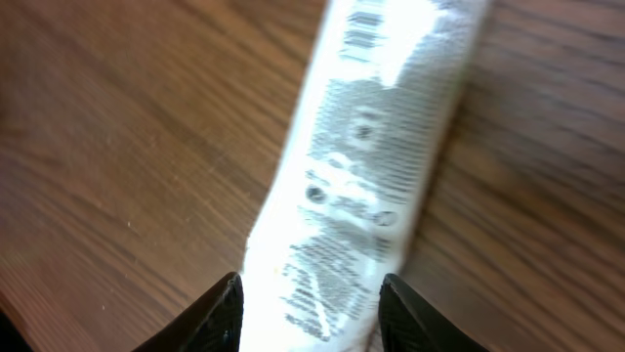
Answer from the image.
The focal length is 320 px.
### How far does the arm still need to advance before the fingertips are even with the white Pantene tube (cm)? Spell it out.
Three centimetres

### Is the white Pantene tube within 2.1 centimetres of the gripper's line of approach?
Yes

